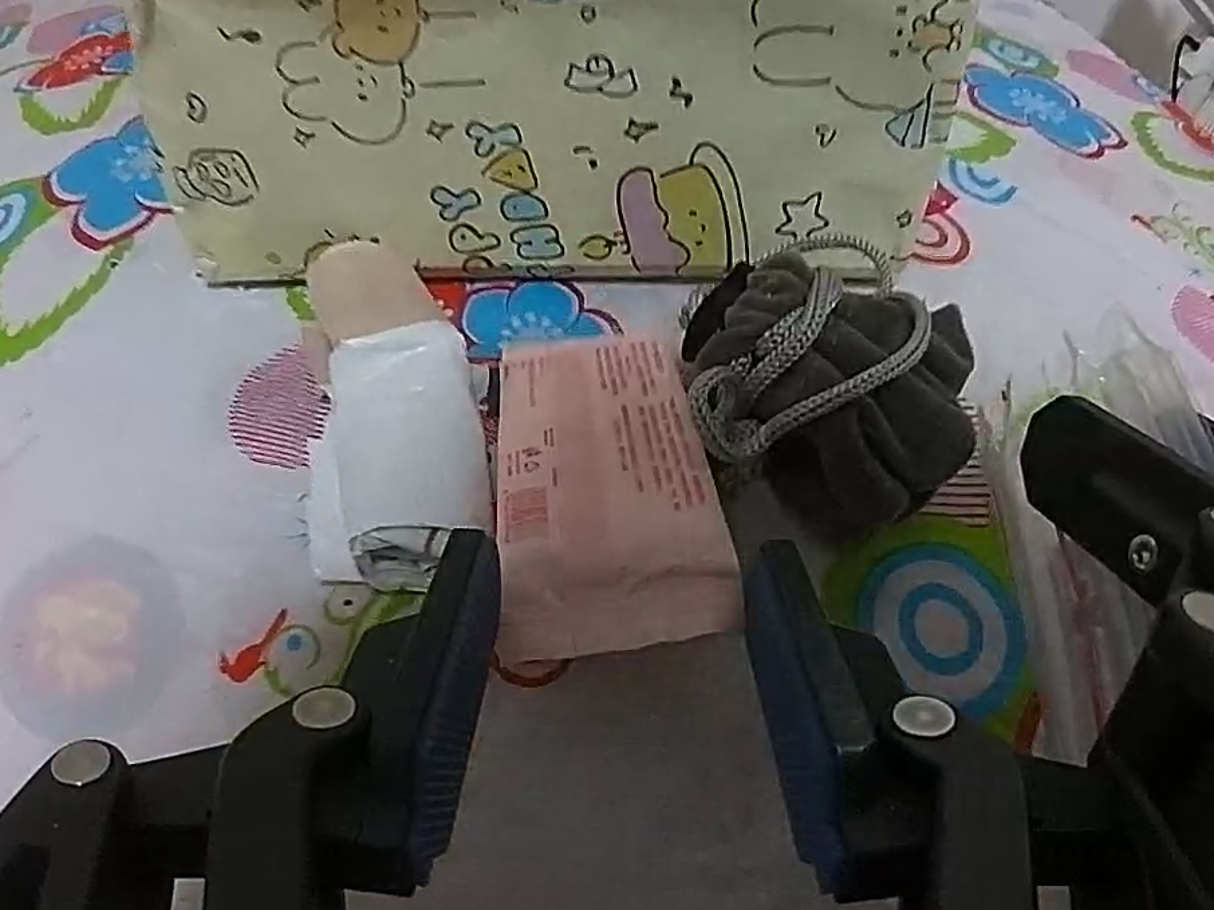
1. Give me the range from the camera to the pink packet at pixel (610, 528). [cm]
I'd estimate 13.5 centimetres.
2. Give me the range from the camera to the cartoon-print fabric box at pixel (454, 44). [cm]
I'd estimate 16.3 centimetres.
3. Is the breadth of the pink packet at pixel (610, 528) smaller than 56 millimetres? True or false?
True.
